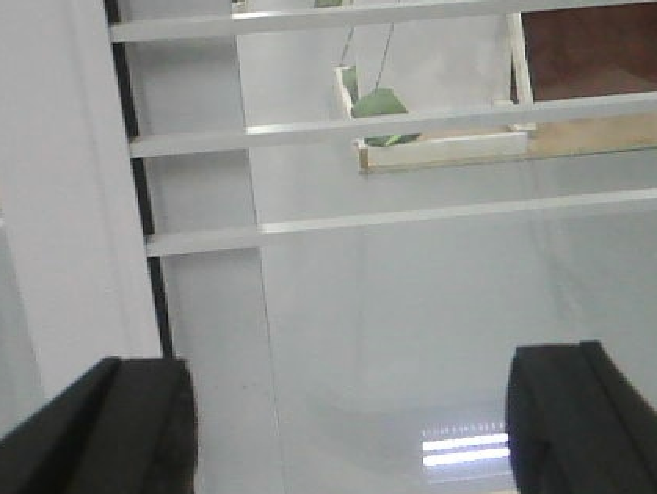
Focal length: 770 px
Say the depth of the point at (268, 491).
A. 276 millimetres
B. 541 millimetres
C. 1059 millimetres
B
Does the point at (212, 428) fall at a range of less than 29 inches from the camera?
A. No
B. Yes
B
